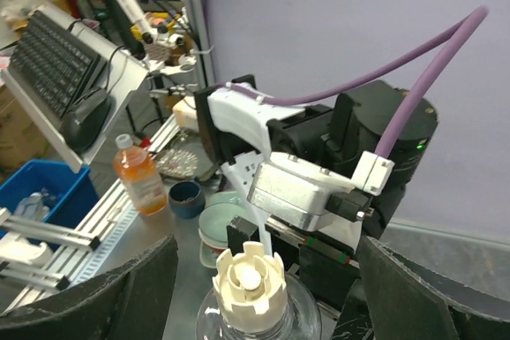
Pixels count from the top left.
Give your best guess for how wide the orange bottle @ (138, 177) is.
~3.2 inches
Figure out the length of the orange bottle @ (138, 177).
~7.8 inches
